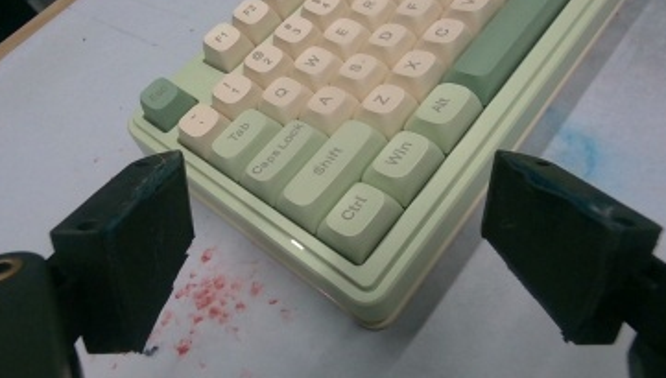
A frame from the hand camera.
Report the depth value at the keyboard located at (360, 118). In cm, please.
14.2 cm
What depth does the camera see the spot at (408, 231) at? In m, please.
0.119 m
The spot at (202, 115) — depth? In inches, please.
6.1 in
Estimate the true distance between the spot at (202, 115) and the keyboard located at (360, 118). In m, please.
0.062 m
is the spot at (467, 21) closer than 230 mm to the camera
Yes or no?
yes
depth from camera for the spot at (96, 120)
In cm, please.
23.7 cm
